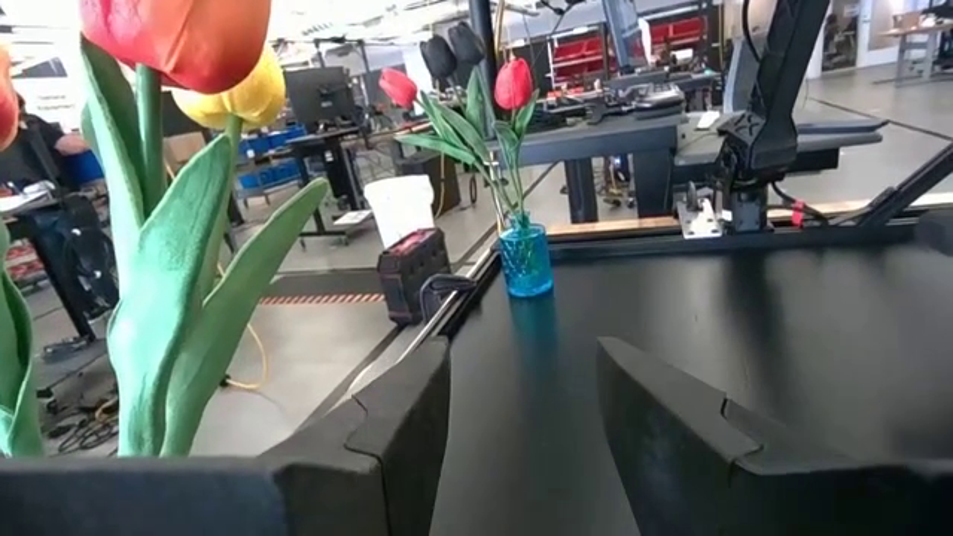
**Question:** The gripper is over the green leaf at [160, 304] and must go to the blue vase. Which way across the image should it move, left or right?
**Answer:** right

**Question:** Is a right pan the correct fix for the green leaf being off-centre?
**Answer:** no

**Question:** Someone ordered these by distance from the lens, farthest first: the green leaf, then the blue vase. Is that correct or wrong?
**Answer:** wrong

